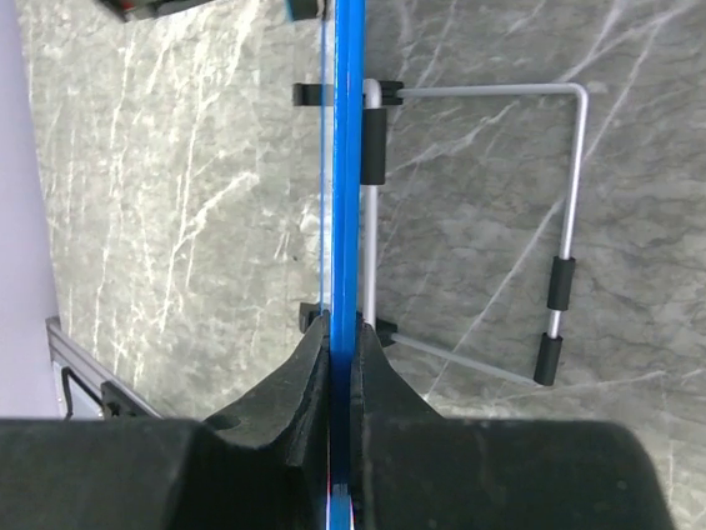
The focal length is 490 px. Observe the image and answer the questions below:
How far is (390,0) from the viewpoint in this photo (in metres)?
0.276

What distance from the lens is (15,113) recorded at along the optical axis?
2.193 feet

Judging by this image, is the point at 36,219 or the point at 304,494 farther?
the point at 36,219

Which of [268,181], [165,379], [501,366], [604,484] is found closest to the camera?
[604,484]

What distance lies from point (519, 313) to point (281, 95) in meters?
0.218

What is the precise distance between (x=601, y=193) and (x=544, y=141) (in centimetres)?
3.7

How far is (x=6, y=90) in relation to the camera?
2.151 ft

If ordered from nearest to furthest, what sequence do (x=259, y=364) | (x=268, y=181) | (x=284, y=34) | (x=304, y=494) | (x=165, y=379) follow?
1. (x=304, y=494)
2. (x=284, y=34)
3. (x=268, y=181)
4. (x=259, y=364)
5. (x=165, y=379)

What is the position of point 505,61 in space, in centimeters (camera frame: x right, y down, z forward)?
(7.6, -10.1, 24.1)

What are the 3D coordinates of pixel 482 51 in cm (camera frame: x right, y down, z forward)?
(6.6, -10.8, 24.8)

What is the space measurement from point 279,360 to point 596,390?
251 millimetres

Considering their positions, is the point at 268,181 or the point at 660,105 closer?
the point at 660,105

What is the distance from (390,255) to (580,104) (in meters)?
0.138

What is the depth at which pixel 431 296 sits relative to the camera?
0.299 meters

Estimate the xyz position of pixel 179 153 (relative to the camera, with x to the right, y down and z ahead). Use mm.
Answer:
(-157, -101, 446)

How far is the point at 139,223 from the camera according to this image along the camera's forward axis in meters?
0.522

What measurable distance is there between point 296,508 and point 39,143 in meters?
0.751

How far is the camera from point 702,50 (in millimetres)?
190

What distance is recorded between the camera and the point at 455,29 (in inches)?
10.03

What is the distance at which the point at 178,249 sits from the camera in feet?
1.575

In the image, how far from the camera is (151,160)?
48.0cm

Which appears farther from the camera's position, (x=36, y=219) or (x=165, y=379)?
(x=36, y=219)

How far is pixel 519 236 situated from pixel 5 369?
0.821m
